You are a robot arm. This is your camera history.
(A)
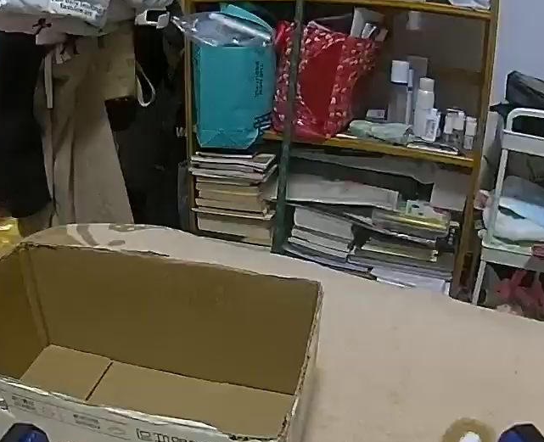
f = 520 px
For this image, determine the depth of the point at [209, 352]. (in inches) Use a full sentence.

In this image, the depth of the point at [209, 352] is roughly 15.4 inches.

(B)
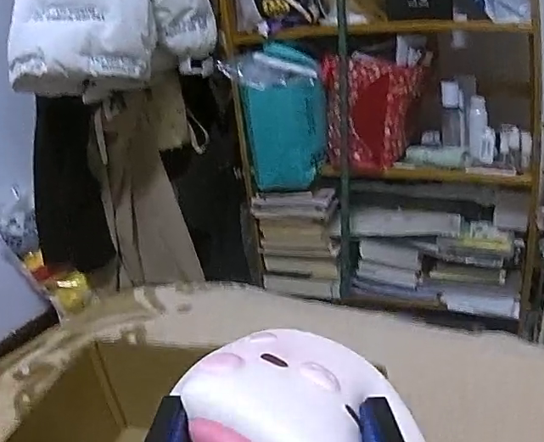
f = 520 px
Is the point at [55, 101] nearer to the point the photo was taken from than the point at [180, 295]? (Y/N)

N.

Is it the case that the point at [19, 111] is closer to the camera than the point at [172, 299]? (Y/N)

N.

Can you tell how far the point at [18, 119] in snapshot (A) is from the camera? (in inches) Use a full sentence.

The range from the camera to the point at [18, 119] in snapshot (A) is 42.8 inches.

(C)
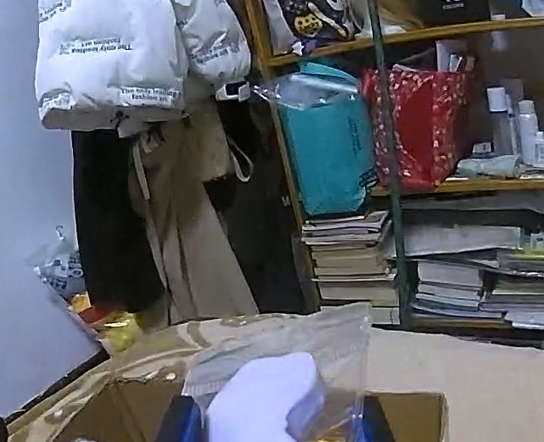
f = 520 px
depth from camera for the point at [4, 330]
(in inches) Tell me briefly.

The point at [4, 330] sits 47.3 inches from the camera.

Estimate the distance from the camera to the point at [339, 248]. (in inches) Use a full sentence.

Measured from the camera, the point at [339, 248] is 46.6 inches away.

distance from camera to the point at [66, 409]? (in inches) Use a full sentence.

The range from the camera to the point at [66, 409] is 21.6 inches.

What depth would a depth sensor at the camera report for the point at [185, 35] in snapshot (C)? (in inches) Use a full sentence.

Looking through the camera, the point at [185, 35] in snapshot (C) is about 39.6 inches away.

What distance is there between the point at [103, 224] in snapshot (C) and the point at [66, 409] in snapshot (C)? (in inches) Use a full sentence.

Taking depth into account, the point at [103, 224] in snapshot (C) and the point at [66, 409] in snapshot (C) are 25.9 inches apart.

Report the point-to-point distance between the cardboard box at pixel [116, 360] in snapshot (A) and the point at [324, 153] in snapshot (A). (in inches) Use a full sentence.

A straight line from the cardboard box at pixel [116, 360] in snapshot (A) to the point at [324, 153] in snapshot (A) would be 33.4 inches long.

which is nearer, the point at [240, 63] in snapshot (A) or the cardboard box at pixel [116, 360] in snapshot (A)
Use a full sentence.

In the comparison between the point at [240, 63] in snapshot (A) and the cardboard box at pixel [116, 360] in snapshot (A), the closer to the camera is the cardboard box at pixel [116, 360] in snapshot (A).

